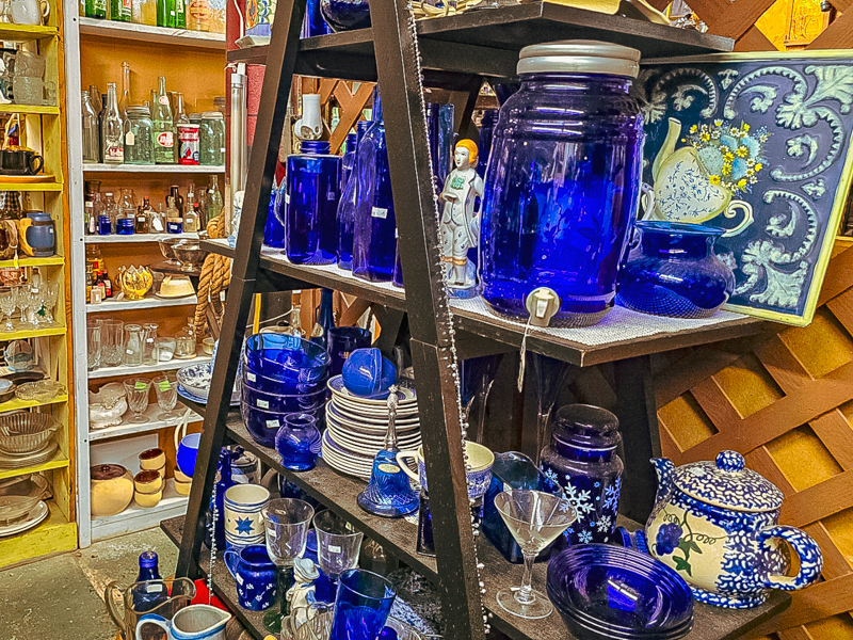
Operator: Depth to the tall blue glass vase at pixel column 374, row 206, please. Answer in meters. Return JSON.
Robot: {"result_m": 1.57}
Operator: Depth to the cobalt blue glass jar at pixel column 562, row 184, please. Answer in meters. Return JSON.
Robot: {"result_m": 1.27}
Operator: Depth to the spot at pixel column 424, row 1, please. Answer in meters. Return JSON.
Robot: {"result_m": 1.39}
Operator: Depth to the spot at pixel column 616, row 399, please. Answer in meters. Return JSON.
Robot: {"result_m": 1.64}
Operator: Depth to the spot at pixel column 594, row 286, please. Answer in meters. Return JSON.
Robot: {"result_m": 1.29}
